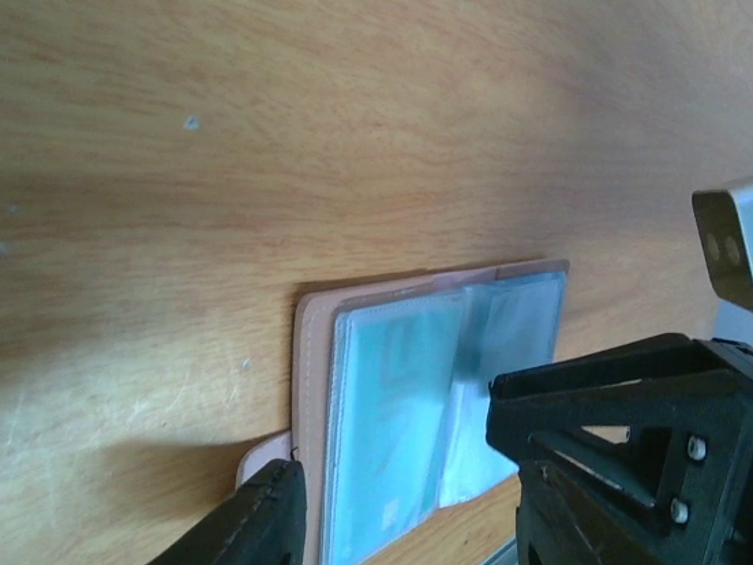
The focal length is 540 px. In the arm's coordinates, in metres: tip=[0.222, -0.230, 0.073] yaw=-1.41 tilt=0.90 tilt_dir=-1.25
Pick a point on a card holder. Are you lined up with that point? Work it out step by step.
Card holder: pixel (416, 359)
Going straight down, the gripper lands at: (213, 381)
Offset right in the image ≈ 0.068 m
Offset up in the image ≈ -0.015 m, ignoring height (the point only appears above the landing spot because of the viewpoint)
Image right, in the arm's axes = (cos(yaw), sin(yaw)) = (cos(-1.41), sin(-1.41)) = (0.160, -0.987)
Image up, in the arm's axes = (-sin(yaw), cos(yaw)) = (0.987, 0.160)
Move = offset right · image right + offset up · image up = 0.068 · (0.160, -0.987) + (-0.015) · (0.987, 0.160) = (-0.004, -0.070) m
New position = tip + move = (0.222, -0.230) + (-0.004, -0.070) = (0.218, -0.300) m
Length of the move = √((-0.004)² + (-0.070)²) = 0.070 m
Lined up (within 0.02 m)? 0.070 ≥ 0.02, so no
